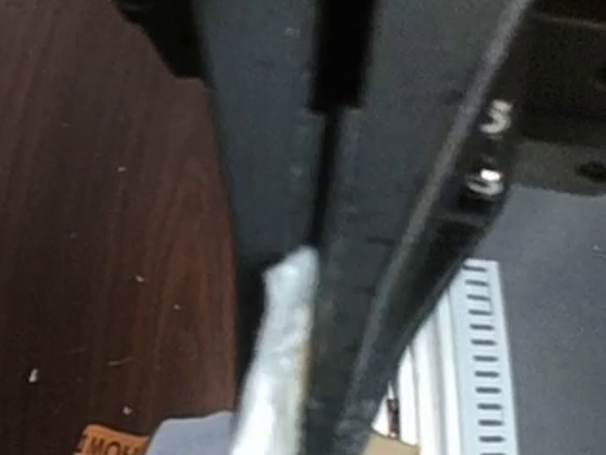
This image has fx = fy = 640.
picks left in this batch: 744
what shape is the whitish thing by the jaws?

long and narrow, with a blunt top end

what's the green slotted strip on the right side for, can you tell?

It's white, not green; purpose unclear.

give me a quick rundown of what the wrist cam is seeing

Blurry close-up of dark gripper jaws, with a whitish, soft-looking item at or just behind them. There's a dark reddish-brown wood-look surface with small light specks on the left, and a grey area with a pale slotted strip on the right. Part of an orange item with dark lettering shows at the bottom edge.

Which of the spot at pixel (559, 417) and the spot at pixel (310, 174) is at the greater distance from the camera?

spot at pixel (559, 417)

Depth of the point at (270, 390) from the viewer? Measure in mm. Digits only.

83

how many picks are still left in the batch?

There are 744 picks left in the batch.

